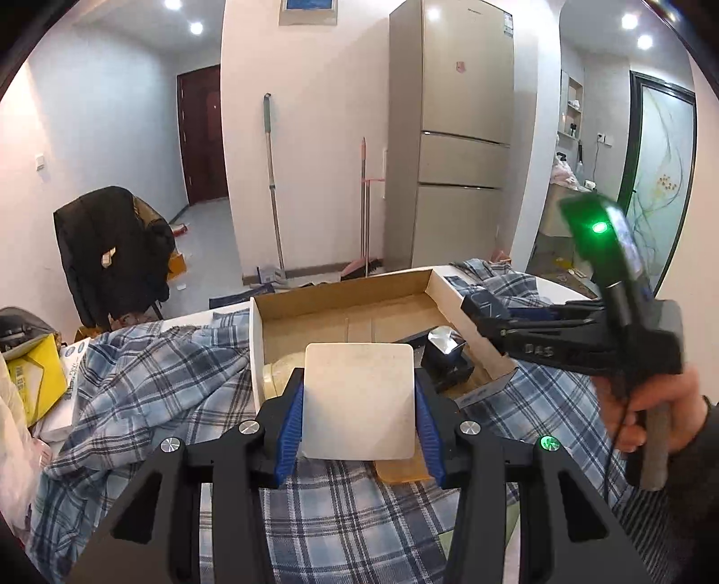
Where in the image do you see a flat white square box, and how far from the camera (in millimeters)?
(358, 400), 104 millimeters

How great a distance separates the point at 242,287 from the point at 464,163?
1.502 metres

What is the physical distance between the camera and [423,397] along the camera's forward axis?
0.309 ft

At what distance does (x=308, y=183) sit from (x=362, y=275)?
2.068 feet

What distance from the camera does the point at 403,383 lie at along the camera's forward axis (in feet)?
0.349

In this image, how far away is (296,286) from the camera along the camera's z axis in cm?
169.6

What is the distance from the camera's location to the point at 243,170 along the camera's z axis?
4.319 feet

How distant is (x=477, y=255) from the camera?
147.9 cm

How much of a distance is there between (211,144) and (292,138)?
285.2cm

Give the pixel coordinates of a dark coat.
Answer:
(113, 252)

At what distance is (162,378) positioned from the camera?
22.8 cm

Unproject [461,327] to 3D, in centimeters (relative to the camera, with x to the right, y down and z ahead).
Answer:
(12.3, 3.0, 31.7)

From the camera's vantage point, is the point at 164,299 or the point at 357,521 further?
the point at 164,299

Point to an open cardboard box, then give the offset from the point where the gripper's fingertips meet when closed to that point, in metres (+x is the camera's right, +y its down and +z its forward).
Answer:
(342, 315), offset (-0.021, -0.020, 0.211)

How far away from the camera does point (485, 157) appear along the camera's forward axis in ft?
3.669

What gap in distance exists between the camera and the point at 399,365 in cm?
10.9

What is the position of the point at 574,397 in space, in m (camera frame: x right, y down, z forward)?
(0.252, 0.110, 0.237)

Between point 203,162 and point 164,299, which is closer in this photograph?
point 164,299

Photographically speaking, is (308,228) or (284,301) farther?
(308,228)

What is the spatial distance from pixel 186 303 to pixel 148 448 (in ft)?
5.515

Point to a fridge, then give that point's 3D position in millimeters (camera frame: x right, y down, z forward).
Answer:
[450,135], at (407, -755, 1028)
